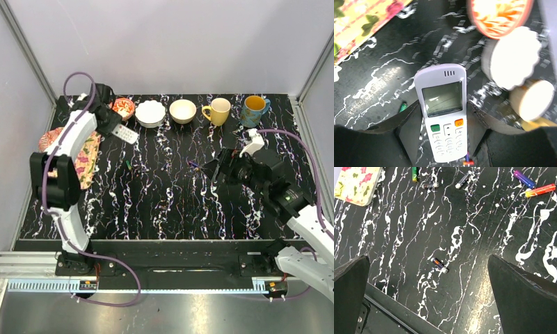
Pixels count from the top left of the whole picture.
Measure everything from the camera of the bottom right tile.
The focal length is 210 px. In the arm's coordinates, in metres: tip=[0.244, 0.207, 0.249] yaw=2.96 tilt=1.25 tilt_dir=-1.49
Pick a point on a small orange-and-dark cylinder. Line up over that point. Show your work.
Small orange-and-dark cylinder: pixel (438, 264)
Going straight down, the gripper lands at: (520, 279)
Error right in the picture ≈ -0.148 m
Error up in the picture ≈ 0.037 m
Picture right, in the arm's axes = (cos(yaw), sin(yaw)) = (cos(2.96), sin(2.96)) = (-0.984, 0.181)
Picture up, in the arm's axes = (-sin(yaw), cos(yaw)) = (-0.181, -0.984)
Move = error right × picture right + error up × picture up = -0.148 × (-0.984, 0.181) + 0.037 × (-0.181, -0.984) = (0.139, -0.063) m
Target = tip + move = (0.244, 0.207) + (0.139, -0.063) = (0.383, 0.144) m
Length of the move = √(0.139² + (-0.063)²) = 0.153 m
Lined up to begin with (within 0.02 m)? 0.153 ≥ 0.02, so no
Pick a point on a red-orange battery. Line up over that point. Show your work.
Red-orange battery: pixel (539, 190)
Going straight down, the gripper lands at: (520, 279)
Error right in the picture ≈ 0.051 m
Error up in the picture ≈ 0.136 m
Picture right, in the arm's axes = (cos(yaw), sin(yaw)) = (cos(2.96), sin(2.96)) = (-0.984, 0.181)
Picture up, in the arm's axes = (-sin(yaw), cos(yaw)) = (-0.181, -0.984)
Move = error right × picture right + error up × picture up = 0.051 × (-0.984, 0.181) + 0.136 × (-0.181, -0.984) = (-0.075, -0.125) m
Target = tip + move = (0.244, 0.207) + (-0.075, -0.125) = (0.169, 0.082) m
Length of the move = √((-0.075)² + (-0.125)²) = 0.146 m
Lined up to begin with (within 0.02 m)? 0.146 ≥ 0.02, so no
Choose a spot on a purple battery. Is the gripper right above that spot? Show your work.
Purple battery: pixel (524, 179)
Going straight down, the gripper lands at: (520, 279)
Error right in the picture ≈ 0.031 m
Error up in the picture ≈ 0.162 m
Picture right, in the arm's axes = (cos(yaw), sin(yaw)) = (cos(2.96), sin(2.96)) = (-0.984, 0.181)
Picture up, in the arm's axes = (-sin(yaw), cos(yaw)) = (-0.181, -0.984)
Move = error right × picture right + error up × picture up = 0.031 × (-0.984, 0.181) + 0.162 × (-0.181, -0.984) = (-0.060, -0.154) m
Target = tip + move = (0.244, 0.207) + (-0.060, -0.154) = (0.184, 0.053) m
Length of the move = √((-0.060)² + (-0.154)²) = 0.165 m
Lined up (within 0.02 m)? 0.165 ≥ 0.02, so no
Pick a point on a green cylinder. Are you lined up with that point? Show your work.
Green cylinder: pixel (414, 172)
Going straight down, the gripper lands at: (520, 279)
Error right in the picture ≈ -0.208 m
Error up in the picture ≈ 0.266 m
Picture right, in the arm's axes = (cos(yaw), sin(yaw)) = (cos(2.96), sin(2.96)) = (-0.984, 0.181)
Picture up, in the arm's axes = (-sin(yaw), cos(yaw)) = (-0.181, -0.984)
Move = error right × picture right + error up × picture up = -0.208 × (-0.984, 0.181) + 0.266 × (-0.181, -0.984) = (0.157, -0.299) m
Target = tip + move = (0.244, 0.207) + (0.157, -0.299) = (0.401, -0.092) m
Length of the move = √(0.157² + (-0.299)²) = 0.338 m
Lined up (within 0.02 m)? 0.338 ≥ 0.02, so no
